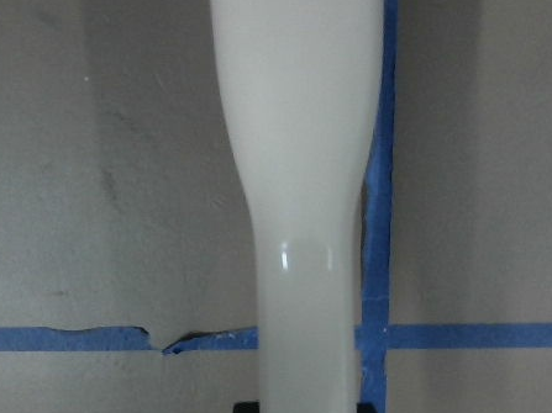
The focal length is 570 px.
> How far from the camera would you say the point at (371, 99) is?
12.9 cm.
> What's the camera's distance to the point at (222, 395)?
21.7 cm.
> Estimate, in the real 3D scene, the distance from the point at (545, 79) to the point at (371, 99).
8.9 cm.
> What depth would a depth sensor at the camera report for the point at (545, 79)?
18.7 cm.
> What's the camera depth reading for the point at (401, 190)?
19.7 cm.
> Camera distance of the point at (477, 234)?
20.0 cm.
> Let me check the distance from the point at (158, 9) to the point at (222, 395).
14.1 cm.
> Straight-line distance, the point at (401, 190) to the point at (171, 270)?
8.7 cm.
